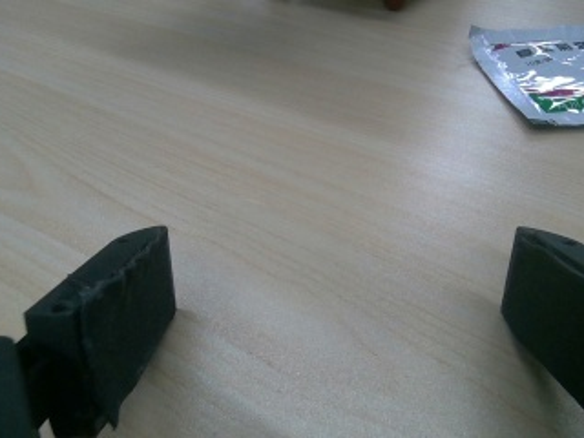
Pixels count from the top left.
Input: Is the point at (225, 95) more than 10 inches from where the picture was taken? (yes/no)
Output: No.
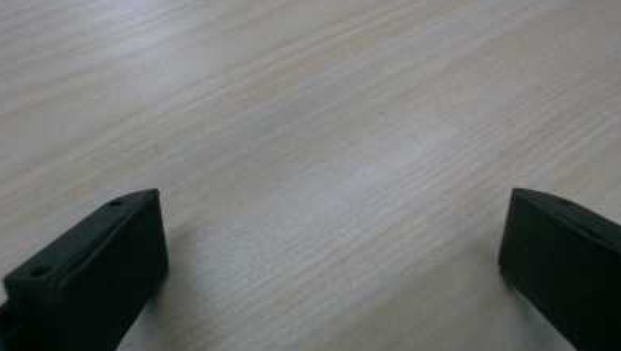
Input: Is the point at (422, 287) more than 1.6 inches from where the picture was taken? (yes/no)
Output: Yes.
